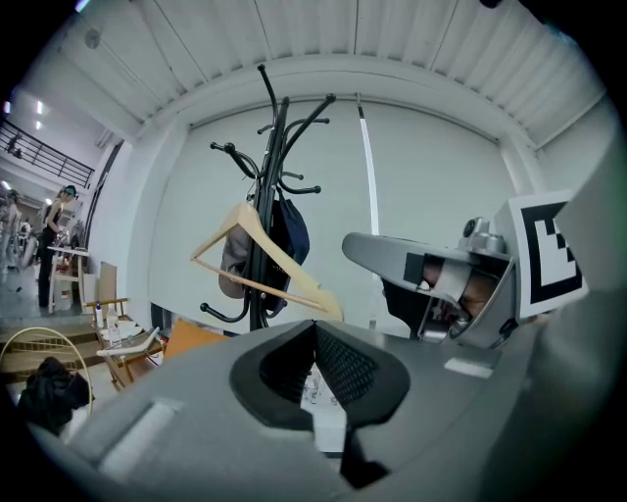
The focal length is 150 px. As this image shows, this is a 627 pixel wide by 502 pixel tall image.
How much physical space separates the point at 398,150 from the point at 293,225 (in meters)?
1.017

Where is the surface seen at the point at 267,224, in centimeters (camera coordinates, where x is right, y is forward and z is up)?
(-10.1, 31.3, 5.5)

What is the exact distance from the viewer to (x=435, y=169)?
2.598 feet

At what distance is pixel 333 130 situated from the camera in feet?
2.922

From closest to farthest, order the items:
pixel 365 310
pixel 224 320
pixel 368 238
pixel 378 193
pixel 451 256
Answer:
pixel 451 256, pixel 368 238, pixel 224 320, pixel 365 310, pixel 378 193

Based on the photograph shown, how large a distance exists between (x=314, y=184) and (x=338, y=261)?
18.33 inches

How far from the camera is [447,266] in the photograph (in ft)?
0.249

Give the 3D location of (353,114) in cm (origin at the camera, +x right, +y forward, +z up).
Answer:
(30.9, 90.9, 107.1)

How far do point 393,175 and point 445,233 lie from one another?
48.7 cm

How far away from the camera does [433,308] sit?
11.8 centimetres

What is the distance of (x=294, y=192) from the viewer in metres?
0.368

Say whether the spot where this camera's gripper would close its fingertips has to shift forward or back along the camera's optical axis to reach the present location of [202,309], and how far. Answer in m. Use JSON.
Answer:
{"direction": "forward", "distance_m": 0.180}

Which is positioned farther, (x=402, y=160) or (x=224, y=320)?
(x=402, y=160)

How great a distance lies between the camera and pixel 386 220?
76.9cm

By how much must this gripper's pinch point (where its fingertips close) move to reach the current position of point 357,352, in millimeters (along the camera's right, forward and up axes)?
(13, -47, 2)

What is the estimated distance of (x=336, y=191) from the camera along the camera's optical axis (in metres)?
0.813

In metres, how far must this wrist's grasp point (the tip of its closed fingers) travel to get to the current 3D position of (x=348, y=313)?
0.688

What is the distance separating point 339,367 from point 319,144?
112.0 centimetres

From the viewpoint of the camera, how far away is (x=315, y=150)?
872mm

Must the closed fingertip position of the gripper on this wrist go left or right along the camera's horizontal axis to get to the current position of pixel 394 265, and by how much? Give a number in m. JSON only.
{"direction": "right", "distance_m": 0.051}

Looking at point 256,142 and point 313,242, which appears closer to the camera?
point 313,242

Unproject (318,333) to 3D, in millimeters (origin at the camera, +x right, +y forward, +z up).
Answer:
(3, 97, -60)

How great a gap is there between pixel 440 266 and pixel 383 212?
0.794m

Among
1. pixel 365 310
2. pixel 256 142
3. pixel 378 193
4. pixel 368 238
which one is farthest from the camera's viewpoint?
pixel 256 142

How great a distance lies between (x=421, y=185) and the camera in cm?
78.2

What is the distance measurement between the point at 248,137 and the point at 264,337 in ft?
4.564
